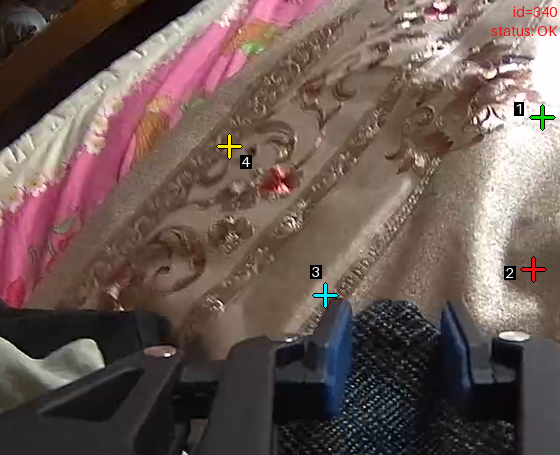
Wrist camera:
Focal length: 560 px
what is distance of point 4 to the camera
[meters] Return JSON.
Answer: {"estimate_m": 0.347}
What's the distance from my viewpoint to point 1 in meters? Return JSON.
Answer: {"estimate_m": 0.236}
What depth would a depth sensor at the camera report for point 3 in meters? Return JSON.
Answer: {"estimate_m": 0.230}
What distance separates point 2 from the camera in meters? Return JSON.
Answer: {"estimate_m": 0.185}
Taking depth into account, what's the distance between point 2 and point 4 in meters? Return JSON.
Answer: {"estimate_m": 0.213}
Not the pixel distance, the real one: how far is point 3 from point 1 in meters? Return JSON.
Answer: {"estimate_m": 0.130}
